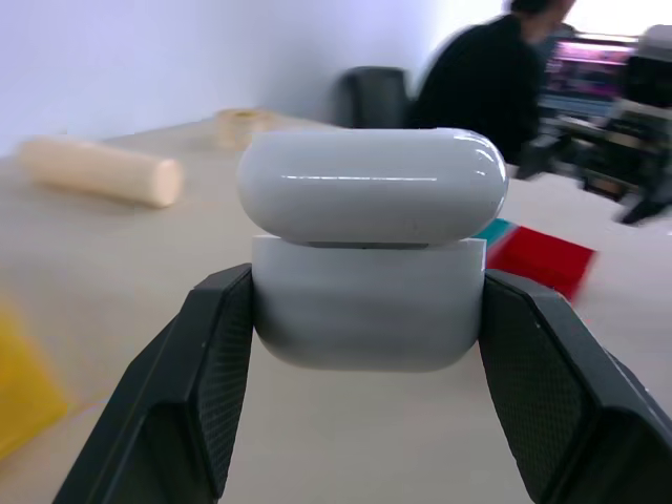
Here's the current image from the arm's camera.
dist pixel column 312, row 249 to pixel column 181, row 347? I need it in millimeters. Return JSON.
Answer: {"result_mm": 33}
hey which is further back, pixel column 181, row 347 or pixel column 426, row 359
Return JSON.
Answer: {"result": "pixel column 426, row 359"}
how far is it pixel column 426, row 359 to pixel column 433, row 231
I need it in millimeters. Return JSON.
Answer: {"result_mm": 28}
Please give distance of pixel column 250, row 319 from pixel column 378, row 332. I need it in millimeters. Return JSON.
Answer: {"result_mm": 28}
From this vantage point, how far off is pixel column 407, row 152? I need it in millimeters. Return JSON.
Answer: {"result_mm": 80}
